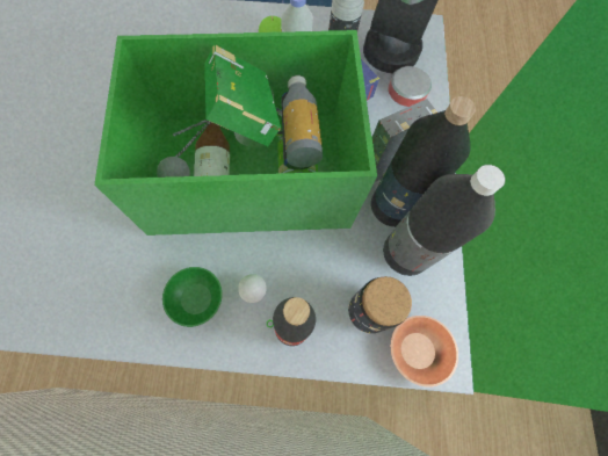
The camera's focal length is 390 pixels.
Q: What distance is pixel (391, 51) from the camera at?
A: 836 mm
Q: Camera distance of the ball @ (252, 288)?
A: 648 mm
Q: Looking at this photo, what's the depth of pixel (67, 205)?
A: 726 mm
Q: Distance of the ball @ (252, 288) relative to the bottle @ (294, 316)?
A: 205 mm
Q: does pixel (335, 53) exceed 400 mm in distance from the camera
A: Yes
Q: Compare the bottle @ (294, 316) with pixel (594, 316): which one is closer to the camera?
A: The bottle @ (294, 316)
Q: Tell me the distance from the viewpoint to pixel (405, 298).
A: 572 mm
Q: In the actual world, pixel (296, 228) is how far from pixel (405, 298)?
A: 241 mm
